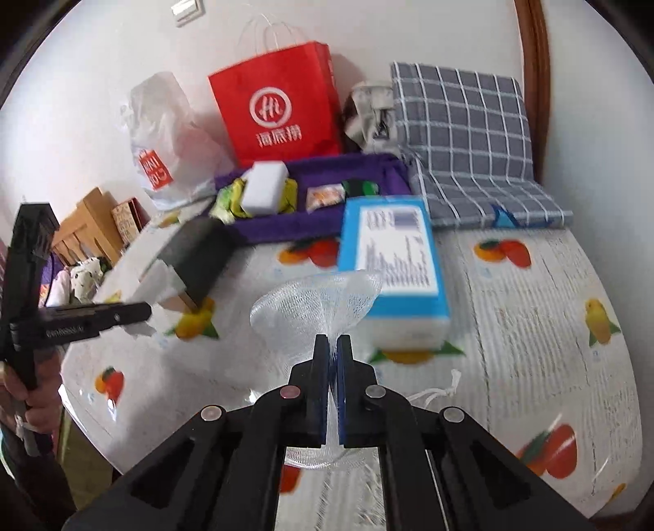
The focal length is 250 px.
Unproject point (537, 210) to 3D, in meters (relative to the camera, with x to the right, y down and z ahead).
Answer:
(0.297, -0.098, 0.265)

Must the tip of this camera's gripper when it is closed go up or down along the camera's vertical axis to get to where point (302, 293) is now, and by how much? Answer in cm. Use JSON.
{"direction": "up", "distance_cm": 2.8}

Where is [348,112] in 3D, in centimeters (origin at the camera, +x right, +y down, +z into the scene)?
(3.6, -35.4, 45.3)

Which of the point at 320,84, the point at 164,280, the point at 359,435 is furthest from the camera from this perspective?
the point at 320,84

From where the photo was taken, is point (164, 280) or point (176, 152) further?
point (176, 152)

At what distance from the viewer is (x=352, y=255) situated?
8.56 inches

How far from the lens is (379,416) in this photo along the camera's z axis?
6.6 cm

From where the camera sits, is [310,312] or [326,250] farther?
[326,250]

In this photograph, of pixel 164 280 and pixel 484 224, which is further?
pixel 484 224

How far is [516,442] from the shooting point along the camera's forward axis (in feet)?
0.420

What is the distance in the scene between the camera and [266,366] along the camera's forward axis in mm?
220

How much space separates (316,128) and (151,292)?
40.6 centimetres

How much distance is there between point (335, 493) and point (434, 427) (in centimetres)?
14.1

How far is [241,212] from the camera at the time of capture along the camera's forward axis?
358mm

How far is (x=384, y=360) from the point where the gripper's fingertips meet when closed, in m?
0.095

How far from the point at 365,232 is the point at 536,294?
208mm

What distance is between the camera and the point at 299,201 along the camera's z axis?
406mm

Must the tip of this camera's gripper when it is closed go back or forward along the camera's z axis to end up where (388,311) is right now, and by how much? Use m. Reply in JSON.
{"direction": "forward", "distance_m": 0.045}

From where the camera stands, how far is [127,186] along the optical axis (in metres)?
0.664

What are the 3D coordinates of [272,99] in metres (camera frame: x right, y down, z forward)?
(-0.114, -0.341, 0.385)

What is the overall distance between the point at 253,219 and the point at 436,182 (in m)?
0.276

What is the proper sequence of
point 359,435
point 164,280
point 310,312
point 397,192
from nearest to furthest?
1. point 359,435
2. point 310,312
3. point 164,280
4. point 397,192

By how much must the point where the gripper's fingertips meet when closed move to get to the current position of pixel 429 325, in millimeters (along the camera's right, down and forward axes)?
(71, -1, 45)

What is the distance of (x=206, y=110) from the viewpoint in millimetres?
490

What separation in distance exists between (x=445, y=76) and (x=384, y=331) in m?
0.440

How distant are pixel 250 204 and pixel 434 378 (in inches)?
12.31

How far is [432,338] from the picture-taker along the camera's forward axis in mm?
189
